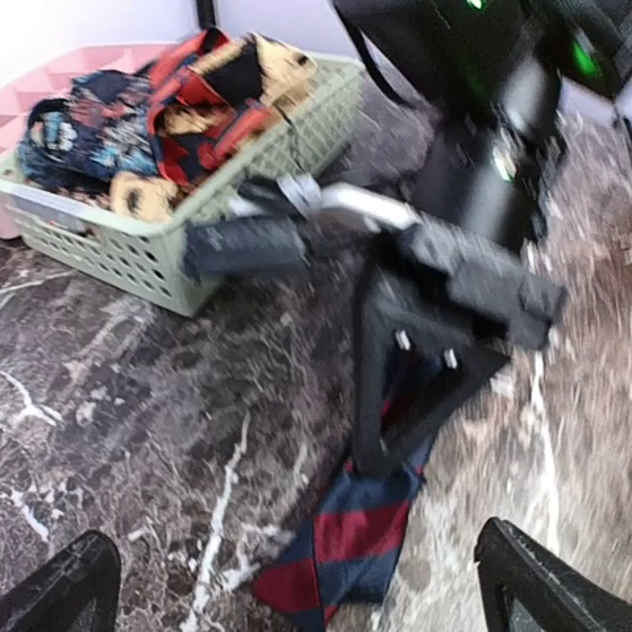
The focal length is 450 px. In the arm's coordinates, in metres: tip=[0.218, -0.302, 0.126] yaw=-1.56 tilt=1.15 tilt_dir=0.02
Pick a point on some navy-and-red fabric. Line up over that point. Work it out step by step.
Navy-and-red fabric: pixel (342, 556)
Spot straight below the gripper: (303, 601)
Error right in the image ≈ 0.017 m
Error up in the image ≈ 0.019 m
Image right, in the arm's axes = (cos(yaw), sin(yaw)) = (cos(-1.56), sin(-1.56)) = (0.011, -1.000)
Image up, in the arm's axes = (-sin(yaw), cos(yaw)) = (1.000, 0.011)
Move = error right × image right + error up × image up = 0.017 × (0.011, -1.000) + 0.019 × (1.000, 0.011) = (0.019, -0.017) m
New position = tip + move = (0.218, -0.302) + (0.019, -0.017) = (0.237, -0.319) m
Length of the move = √(0.019² + (-0.017)²) = 0.025 m
Lined up before the move (within 0.02 m)? 0.025 ≥ 0.02, so no
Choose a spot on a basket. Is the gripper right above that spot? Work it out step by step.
Basket: pixel (129, 253)
Spot straight below the gripper: (303, 601)
Error right in the image ≈ -0.099 m
Error up in the image ≈ 0.179 m
Image right, in the arm's axes = (cos(yaw), sin(yaw)) = (cos(-1.56), sin(-1.56)) = (0.011, -1.000)
Image up, in the arm's axes = (-sin(yaw), cos(yaw)) = (1.000, 0.011)
Move = error right × image right + error up × image up = -0.099 × (0.011, -1.000) + 0.179 × (1.000, 0.011) = (0.178, 0.101) m
New position = tip + move = (0.218, -0.302) + (0.178, 0.101) = (0.396, -0.201) m
Length of the move = √(0.178² + 0.101²) = 0.205 m
Lined up (within 0.02 m)? 0.205 ≥ 0.02, so no
